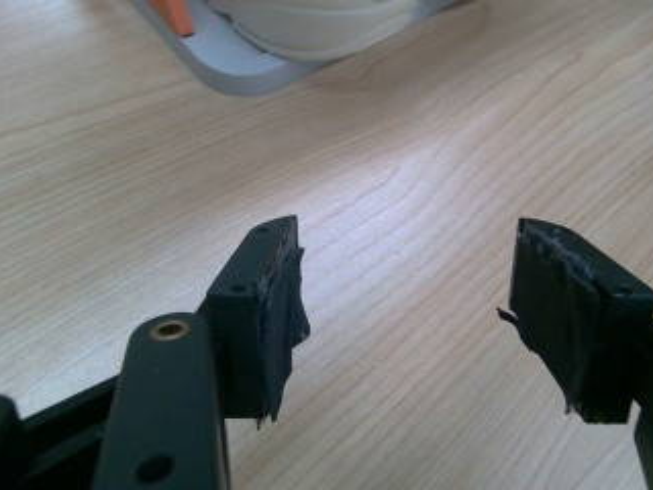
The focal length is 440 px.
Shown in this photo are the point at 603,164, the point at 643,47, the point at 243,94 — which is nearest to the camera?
the point at 243,94

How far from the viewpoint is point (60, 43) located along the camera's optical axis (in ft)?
0.618

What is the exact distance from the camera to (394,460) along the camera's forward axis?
14.3 centimetres

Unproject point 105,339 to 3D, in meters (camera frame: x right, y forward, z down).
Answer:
(-0.069, 0.144, 0.030)

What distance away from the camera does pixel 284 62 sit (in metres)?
0.192

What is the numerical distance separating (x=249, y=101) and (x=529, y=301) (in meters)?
0.146

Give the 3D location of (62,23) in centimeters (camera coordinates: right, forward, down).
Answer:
(-11.0, 19.3, -9.2)

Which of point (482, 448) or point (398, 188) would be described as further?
point (398, 188)

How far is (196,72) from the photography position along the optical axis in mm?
191

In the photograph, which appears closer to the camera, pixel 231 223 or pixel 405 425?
pixel 405 425

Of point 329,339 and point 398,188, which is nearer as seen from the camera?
point 329,339

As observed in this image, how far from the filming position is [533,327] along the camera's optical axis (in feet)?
0.307

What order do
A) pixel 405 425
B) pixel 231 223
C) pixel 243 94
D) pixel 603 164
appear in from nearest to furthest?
pixel 405 425 < pixel 231 223 < pixel 243 94 < pixel 603 164

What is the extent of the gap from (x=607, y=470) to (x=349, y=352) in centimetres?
10.4

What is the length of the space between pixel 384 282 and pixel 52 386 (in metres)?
0.111

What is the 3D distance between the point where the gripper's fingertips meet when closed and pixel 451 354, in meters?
0.069

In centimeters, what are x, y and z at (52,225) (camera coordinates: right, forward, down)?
(-9.2, 15.7, -0.7)

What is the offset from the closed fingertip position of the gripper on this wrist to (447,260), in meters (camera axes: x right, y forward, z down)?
(0.030, 0.067, 0.004)

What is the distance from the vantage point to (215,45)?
18.9 centimetres

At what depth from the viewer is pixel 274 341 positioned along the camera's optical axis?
8.3 centimetres

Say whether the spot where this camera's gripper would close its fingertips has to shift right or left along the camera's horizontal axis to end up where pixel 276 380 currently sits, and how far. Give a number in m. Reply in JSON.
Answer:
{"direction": "left", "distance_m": 0.028}

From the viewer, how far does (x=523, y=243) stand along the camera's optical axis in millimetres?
96

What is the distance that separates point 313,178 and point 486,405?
109 millimetres

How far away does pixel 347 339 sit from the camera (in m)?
0.157

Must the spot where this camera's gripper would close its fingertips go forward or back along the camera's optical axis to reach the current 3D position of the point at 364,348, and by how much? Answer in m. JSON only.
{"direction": "forward", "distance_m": 0.046}

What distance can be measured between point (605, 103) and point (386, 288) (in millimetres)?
181
